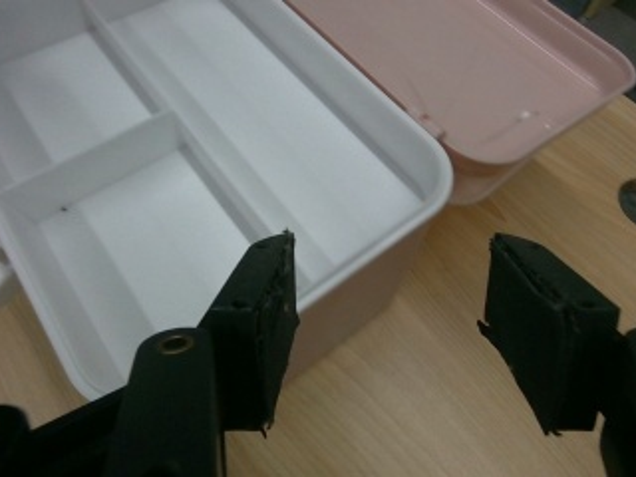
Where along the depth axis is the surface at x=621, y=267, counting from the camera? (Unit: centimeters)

28.9 centimeters

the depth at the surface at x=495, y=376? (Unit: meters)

0.259 meters

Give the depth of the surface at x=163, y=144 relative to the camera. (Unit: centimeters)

20.5 centimeters

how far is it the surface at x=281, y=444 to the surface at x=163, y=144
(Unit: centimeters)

17.3 centimeters

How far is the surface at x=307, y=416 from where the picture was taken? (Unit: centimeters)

25.3 centimeters

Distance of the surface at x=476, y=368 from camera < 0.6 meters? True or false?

true

